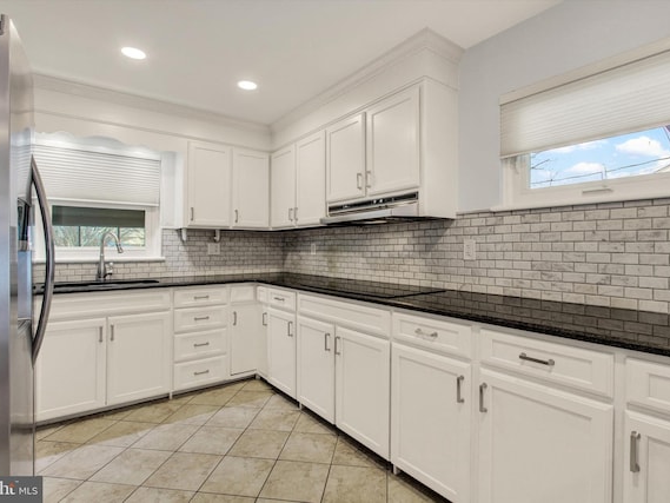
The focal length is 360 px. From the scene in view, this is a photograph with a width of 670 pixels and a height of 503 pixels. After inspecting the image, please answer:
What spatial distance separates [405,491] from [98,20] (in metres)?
2.94

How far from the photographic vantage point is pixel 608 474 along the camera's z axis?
1.16 metres

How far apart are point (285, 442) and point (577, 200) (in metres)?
2.12

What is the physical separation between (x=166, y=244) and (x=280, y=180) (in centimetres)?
121

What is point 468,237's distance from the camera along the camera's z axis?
2.23 metres

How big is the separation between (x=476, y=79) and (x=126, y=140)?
2664mm

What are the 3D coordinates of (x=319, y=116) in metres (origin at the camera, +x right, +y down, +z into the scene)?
(-0.12, -1.10, 2.95)

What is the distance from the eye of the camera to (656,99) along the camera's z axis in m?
1.54

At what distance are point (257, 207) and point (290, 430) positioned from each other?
2.05 meters

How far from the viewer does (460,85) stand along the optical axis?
7.46 ft

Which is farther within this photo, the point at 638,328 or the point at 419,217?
the point at 419,217

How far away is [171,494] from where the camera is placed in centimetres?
180

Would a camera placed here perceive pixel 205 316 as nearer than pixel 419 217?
No

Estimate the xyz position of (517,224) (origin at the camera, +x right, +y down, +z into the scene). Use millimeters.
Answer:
(1009, -150, 1999)

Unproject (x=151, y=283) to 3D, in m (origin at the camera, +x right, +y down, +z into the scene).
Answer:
(-1.52, 0.26, 3.02)

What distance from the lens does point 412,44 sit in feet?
6.99

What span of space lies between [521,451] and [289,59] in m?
2.47

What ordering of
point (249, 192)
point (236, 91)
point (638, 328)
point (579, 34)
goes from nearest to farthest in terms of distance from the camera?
point (638, 328), point (579, 34), point (236, 91), point (249, 192)

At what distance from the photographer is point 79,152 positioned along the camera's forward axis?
3014 millimetres

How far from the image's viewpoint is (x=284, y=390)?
2.85m

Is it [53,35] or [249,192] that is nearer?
[53,35]

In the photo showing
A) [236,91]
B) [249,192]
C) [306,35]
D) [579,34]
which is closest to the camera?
[579,34]

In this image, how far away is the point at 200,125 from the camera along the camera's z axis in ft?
10.7
